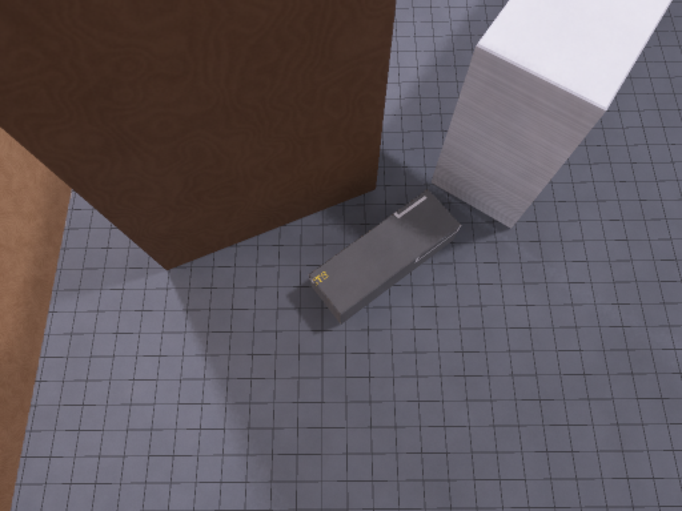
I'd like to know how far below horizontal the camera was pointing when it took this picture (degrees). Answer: 71 deg
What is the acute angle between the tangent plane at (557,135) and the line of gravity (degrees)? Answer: 0 deg
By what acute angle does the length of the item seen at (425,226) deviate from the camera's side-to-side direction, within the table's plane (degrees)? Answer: 37 deg
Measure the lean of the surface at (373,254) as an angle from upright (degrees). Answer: 90 deg
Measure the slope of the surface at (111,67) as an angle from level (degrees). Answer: 90 deg
